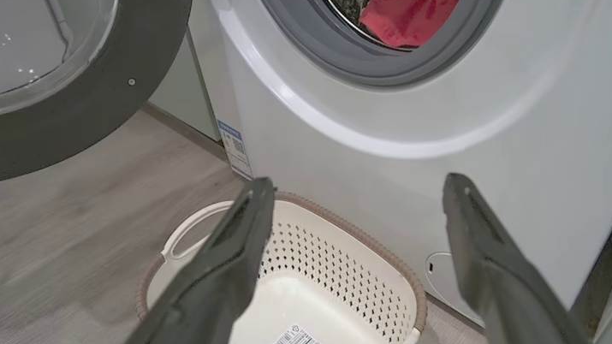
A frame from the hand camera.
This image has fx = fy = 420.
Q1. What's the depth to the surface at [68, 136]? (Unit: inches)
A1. 20.2

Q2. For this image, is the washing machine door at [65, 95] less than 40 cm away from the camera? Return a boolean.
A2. False

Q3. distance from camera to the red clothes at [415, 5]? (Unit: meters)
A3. 0.505

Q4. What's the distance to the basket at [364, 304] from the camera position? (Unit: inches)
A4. 22.3

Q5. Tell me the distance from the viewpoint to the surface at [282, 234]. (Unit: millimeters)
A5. 620

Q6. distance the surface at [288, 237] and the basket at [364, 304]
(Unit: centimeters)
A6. 13.9

